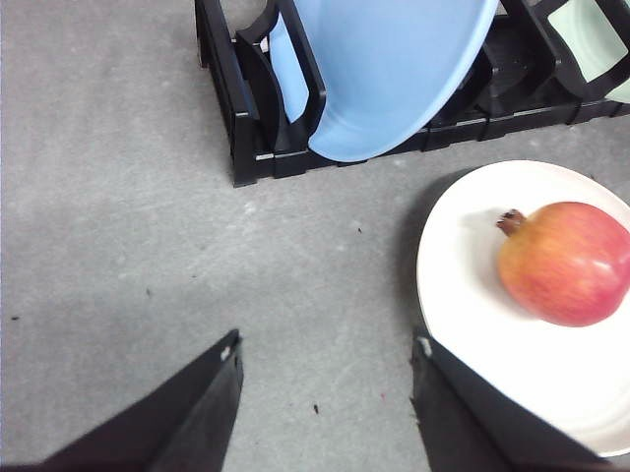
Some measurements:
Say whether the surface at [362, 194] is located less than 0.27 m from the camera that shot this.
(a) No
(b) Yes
a
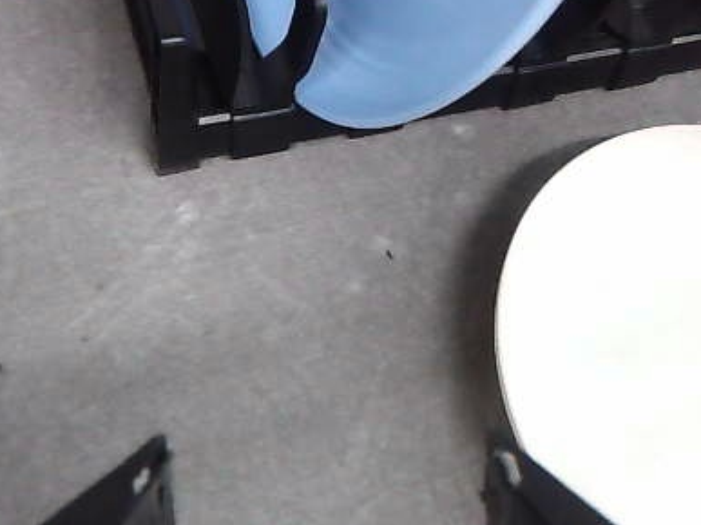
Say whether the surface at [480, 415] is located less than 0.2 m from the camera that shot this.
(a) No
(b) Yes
a
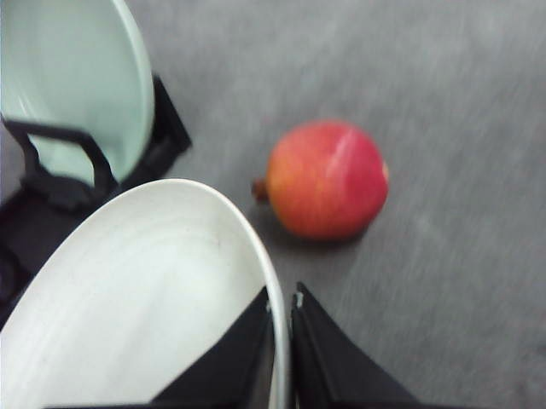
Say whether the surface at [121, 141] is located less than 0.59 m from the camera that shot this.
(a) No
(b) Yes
b
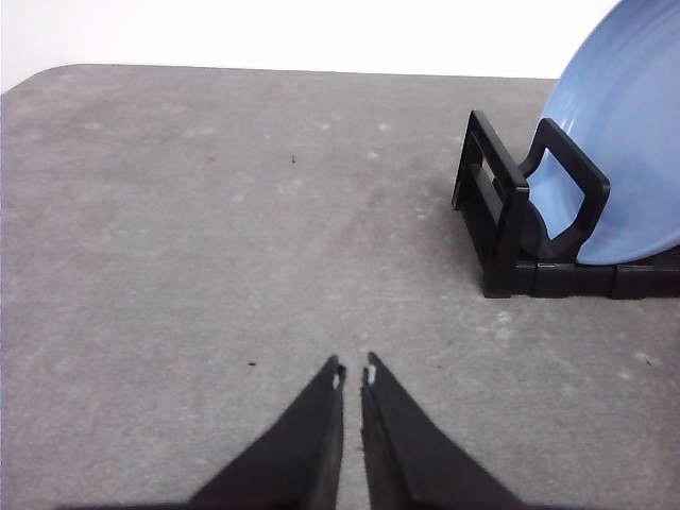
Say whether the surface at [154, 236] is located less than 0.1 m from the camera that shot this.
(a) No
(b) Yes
a
